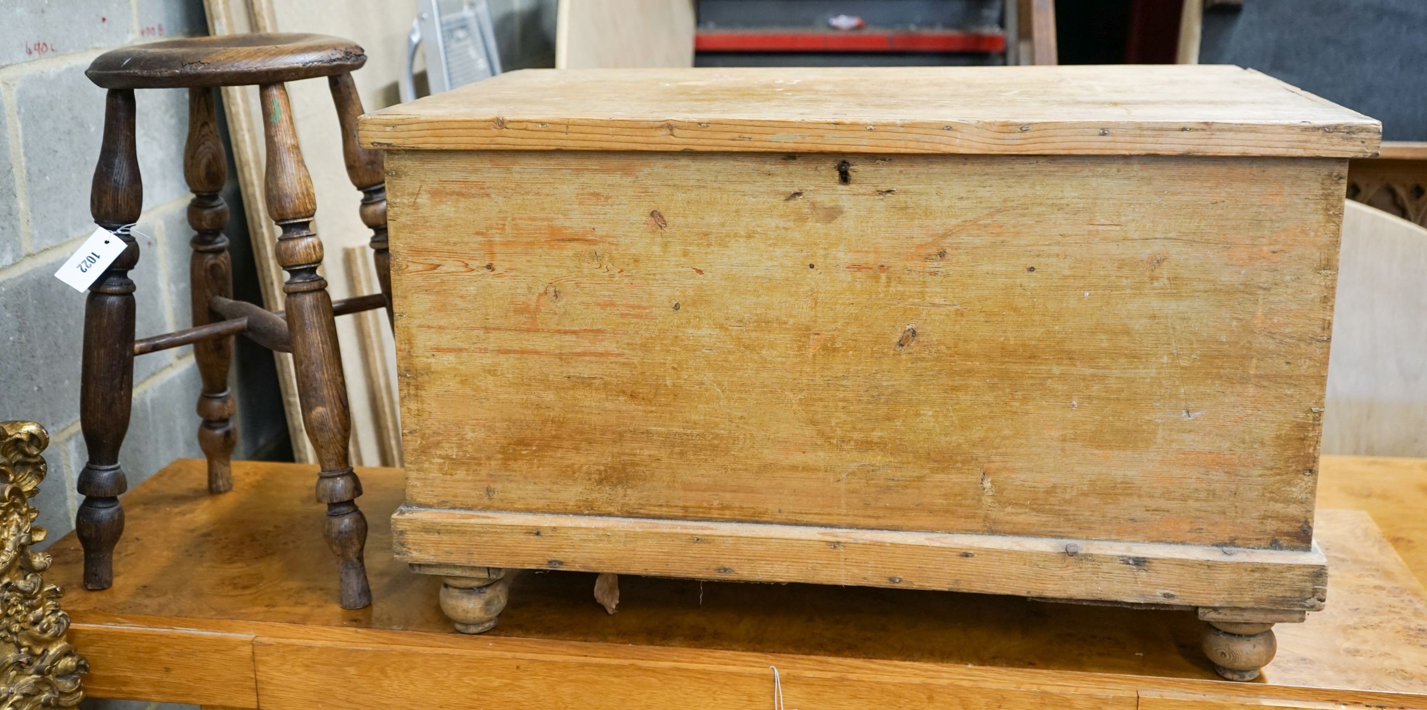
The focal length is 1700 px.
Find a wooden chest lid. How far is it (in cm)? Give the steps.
Pixel: (882, 114)
Edge pixels: (368, 114), (1374, 122)
Apparent span = √((1374 - 368)² + (122 - 114)²) = 1006 px
Real span ≈ 95.5 cm
Depth = focal length × real span / apparent span = 1700 × 95.5 / 1006 = 161.4 cm
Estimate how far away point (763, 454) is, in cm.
167.4
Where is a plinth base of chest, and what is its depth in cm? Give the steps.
Pixel: (871, 556)
Edge pixels: (400, 535), (1320, 585)
Apparent span = √((1320 - 400)² + (585 - 535)²) = 921 px
Real span ≈ 90.9 cm
Depth = focal length × real span / apparent span = 1700 × 90.9 / 921 = 167.8 cm
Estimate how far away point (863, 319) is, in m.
1.628
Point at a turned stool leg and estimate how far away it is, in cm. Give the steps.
Pixel: (316, 341)
Edge pixels: (273, 84), (358, 607)
Apparent span = √((358 - 273)² + (607 - 84)²) = 530 px
Real span ≈ 54.7 cm
Depth = focal length × real span / apparent span = 1700 × 54.7 / 530 = 175.5 cm
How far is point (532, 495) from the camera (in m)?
1.711
